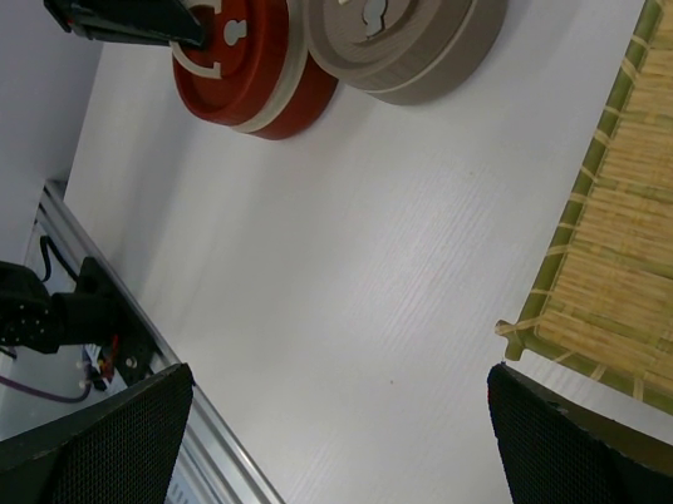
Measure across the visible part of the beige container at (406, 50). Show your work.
Physical size ≈ 10.9 cm
Opposite edges: (312, 52), (487, 52)
Apparent size = 487 - 312 = 175 px
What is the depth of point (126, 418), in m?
0.11
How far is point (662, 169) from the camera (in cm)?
23.9
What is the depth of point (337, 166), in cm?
38.3
